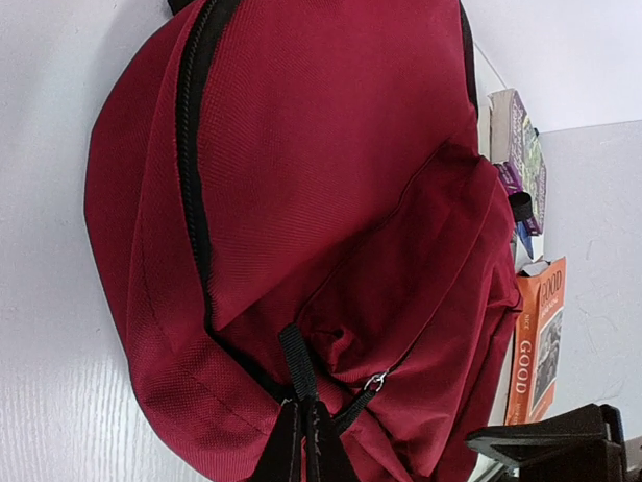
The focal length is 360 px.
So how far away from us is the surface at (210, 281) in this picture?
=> 11.7 cm
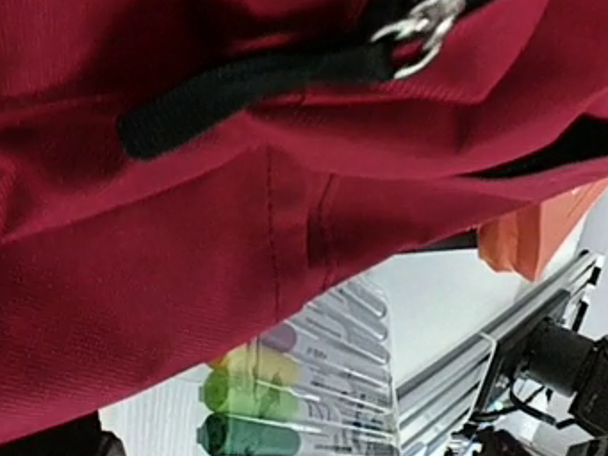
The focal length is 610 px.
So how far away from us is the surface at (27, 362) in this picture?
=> 11.6 cm
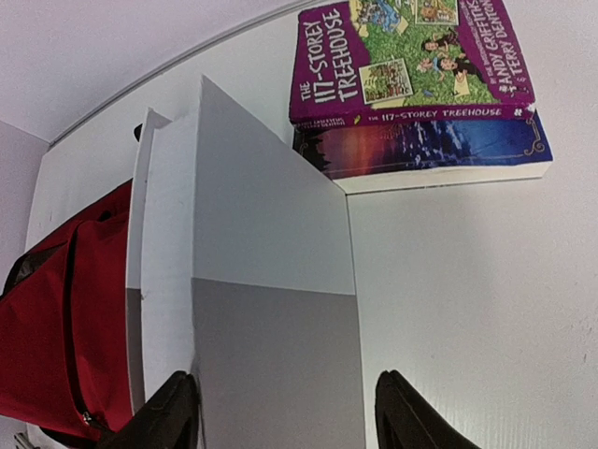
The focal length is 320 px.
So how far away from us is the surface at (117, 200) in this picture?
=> 34.2 cm
